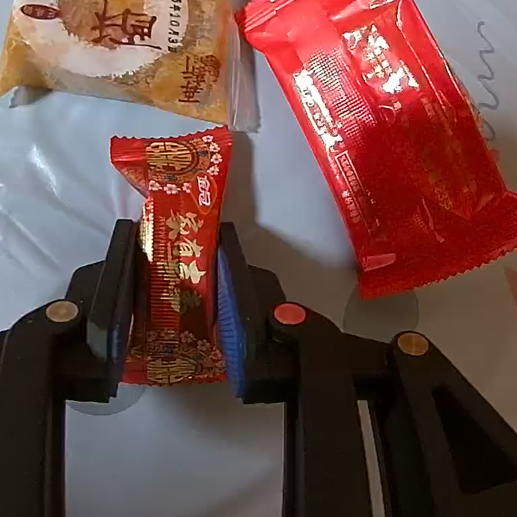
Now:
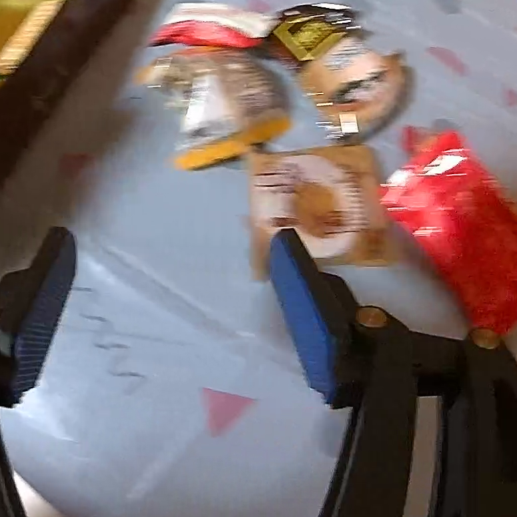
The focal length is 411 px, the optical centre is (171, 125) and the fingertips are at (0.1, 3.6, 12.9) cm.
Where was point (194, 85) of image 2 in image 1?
out of view
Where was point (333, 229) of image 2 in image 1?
[125, 37]
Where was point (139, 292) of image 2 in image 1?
out of view
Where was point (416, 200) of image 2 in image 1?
[293, 26]
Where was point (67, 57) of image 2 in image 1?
out of view
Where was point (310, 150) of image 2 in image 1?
out of view
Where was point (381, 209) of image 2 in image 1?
[230, 32]
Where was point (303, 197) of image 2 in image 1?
out of view
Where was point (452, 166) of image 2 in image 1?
out of view
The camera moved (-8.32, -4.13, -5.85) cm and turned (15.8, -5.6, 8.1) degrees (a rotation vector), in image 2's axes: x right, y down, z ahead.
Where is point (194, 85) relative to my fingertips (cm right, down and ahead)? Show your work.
In image 1: out of view, so can't triangulate
Depth by eye ≈ 23.3 cm
Right of the camera = (x − centre x) × depth / focal length = (194 − 171) × 23.3 / 411 = 1.3 cm
Down from the camera = (y − centre y) × depth / focal length = (85 − 125) × 23.3 / 411 = -2.3 cm
From the fingertips = (right, down, depth) − fingertips = (1.3, -2.3, 23.3) − (0.1, 3.6, 12.9) = (1.2, -5.9, 10.4) cm
Is that point where the fingertips would close? no
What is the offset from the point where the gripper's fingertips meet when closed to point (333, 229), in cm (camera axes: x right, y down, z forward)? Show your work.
In image 1: (125, 37)
Lens distortion: too large to triangulate
Depth by eye ≈ 18.3 cm
Right of the camera ≈ 7.8 cm
Down from the camera ≈ 5.0 cm
From the fingertips = (right, down, depth) − fingertips = (7.8, 5.0, 18.3) − (0.1, 3.6, 12.9) = (7.7, 1.4, 5.4) cm
Is that point where the fingertips would close? no
